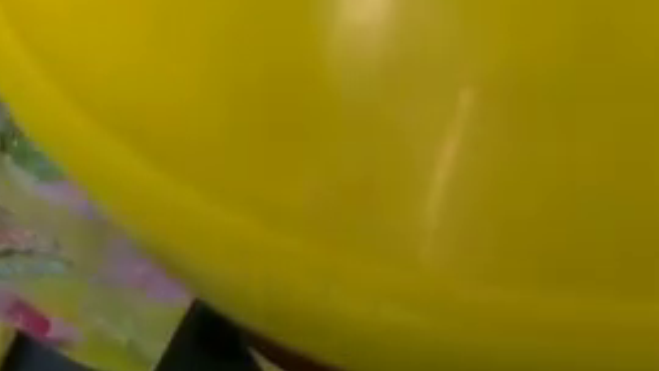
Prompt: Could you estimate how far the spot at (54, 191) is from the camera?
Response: It's 12.1 inches away.

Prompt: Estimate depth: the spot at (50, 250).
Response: 13.3 inches, roughly.

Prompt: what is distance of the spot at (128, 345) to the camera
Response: Roughly 15.6 inches.

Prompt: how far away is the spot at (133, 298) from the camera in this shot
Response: The spot at (133, 298) sits about 14.1 inches away.

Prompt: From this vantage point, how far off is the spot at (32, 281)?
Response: 14.7 inches, roughly.

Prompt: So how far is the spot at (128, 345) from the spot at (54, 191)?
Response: Looks like 4.6 inches.

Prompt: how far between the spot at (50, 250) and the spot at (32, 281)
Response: Just about 1.6 inches.

